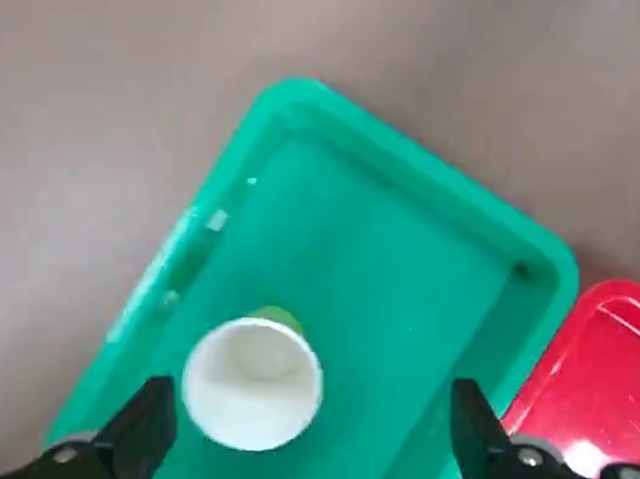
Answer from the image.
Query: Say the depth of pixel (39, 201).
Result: Close to 13.8 inches.
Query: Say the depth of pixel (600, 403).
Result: Roughly 14.0 inches.
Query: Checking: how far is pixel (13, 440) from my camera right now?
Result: Maybe 14.2 inches.
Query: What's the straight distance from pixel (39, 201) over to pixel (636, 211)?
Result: They're about 17.8 inches apart.
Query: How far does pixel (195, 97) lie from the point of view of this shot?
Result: The camera is 13.7 inches from pixel (195, 97).
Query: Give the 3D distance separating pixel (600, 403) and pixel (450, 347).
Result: About 5.0 inches apart.
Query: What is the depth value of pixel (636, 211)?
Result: Maybe 13.8 inches.
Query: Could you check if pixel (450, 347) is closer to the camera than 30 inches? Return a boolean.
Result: True
